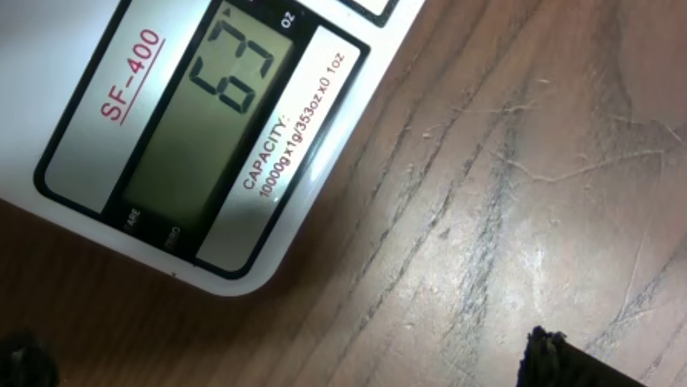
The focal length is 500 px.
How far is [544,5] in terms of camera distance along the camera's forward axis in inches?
5.94

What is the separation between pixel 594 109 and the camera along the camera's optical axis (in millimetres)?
158

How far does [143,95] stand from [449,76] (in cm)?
8.6

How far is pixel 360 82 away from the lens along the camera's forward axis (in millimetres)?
128

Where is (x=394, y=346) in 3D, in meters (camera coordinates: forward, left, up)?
(0.156, -0.015, -0.047)

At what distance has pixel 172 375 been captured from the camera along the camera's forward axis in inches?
5.68

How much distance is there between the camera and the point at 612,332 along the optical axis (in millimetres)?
170

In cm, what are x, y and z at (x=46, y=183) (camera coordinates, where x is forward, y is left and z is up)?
(11.1, 7.0, 0.2)

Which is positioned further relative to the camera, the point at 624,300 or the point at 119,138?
the point at 624,300

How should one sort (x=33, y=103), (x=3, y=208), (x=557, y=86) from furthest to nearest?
(x=557, y=86) > (x=3, y=208) > (x=33, y=103)

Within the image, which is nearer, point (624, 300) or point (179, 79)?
point (179, 79)

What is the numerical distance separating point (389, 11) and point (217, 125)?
5.2 centimetres

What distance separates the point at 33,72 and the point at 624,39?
0.535 feet

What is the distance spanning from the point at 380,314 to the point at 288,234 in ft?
0.140

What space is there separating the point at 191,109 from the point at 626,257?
0.141 meters

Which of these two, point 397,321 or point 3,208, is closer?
point 3,208

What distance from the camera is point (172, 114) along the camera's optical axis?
11.6 centimetres

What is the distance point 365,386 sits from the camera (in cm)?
15.6

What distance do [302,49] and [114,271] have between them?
0.267 ft

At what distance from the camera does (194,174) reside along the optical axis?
0.395ft

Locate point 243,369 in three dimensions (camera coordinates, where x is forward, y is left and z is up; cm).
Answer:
(14.8, 3.0, -5.3)

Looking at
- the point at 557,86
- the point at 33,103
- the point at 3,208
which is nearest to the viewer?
the point at 33,103

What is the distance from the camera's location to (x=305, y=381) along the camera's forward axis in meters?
0.152
